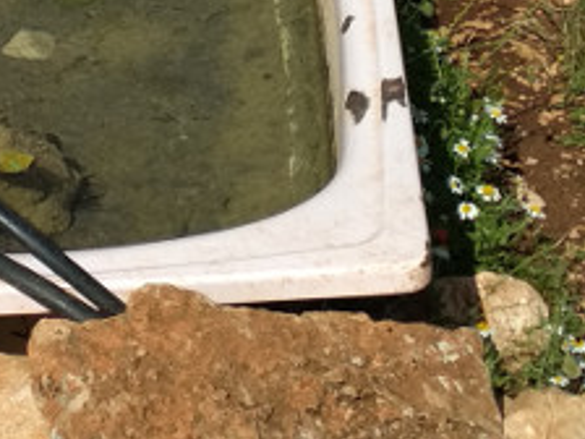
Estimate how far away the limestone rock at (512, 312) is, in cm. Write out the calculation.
Edge pixels: (509, 274), (509, 360)
Actual size ≈ 14.6 cm
Apparent size = 360 - 274 = 86 px
Focal length ≈ 1450 px
Depth = focal length * actual size / apparent size = 1450 * 14.6 / 86 = 246.2 cm
